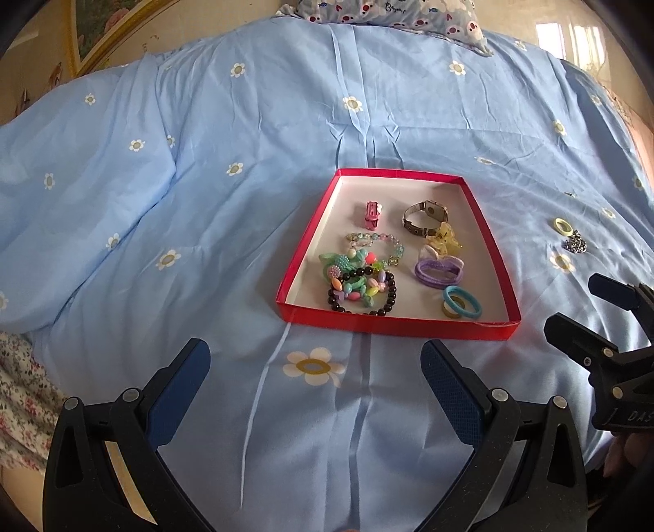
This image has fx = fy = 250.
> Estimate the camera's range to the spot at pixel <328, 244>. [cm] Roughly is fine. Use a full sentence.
The estimated depth of the spot at pixel <328, 244> from the camera is 30cm.
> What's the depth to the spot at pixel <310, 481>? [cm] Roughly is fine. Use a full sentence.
The distance from the camera to the spot at pixel <310, 481> is 11cm.
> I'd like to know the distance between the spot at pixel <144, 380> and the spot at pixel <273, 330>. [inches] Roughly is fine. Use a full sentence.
distance from the spot at pixel <144, 380> to the spot at pixel <273, 330> is roughly 7in
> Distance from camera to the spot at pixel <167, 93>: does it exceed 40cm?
yes
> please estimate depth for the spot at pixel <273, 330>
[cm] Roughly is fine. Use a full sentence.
Seen from the camera, the spot at pixel <273, 330> lies at a depth of 22cm.
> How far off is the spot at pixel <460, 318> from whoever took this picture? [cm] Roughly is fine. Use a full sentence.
From where the picture was taken, the spot at pixel <460, 318> is about 19cm away.
